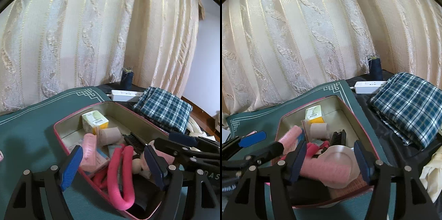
The z-distance from the camera to the red-rimmed tin at x=57, y=126 is 20.4 cm.
In this image, the depth of the yellow-and-white carton at x=95, y=121 is roughly 23.6 cm.
The camera sees the spot at pixel x=129, y=181 at a depth of 12.2 cm.
The depth of the beige roll at x=110, y=136 is 21.3 cm.
The nearer to the camera, of the black comb at x=133, y=140 and the green mat at x=27, y=122, is the black comb.
